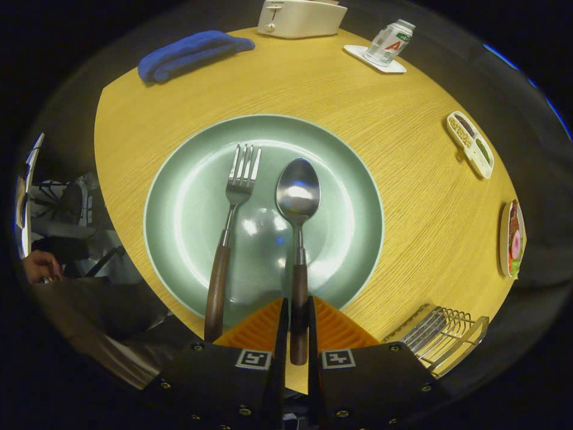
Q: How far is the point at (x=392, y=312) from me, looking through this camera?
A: 17.4 cm.
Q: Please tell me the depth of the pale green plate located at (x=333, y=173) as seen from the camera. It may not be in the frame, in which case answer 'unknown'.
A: 18.3 cm.
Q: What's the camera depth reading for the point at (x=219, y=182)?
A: 17.1 cm.
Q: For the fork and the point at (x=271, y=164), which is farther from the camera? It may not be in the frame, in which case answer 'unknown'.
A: The point at (x=271, y=164).
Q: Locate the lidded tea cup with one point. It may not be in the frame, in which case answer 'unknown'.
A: unknown
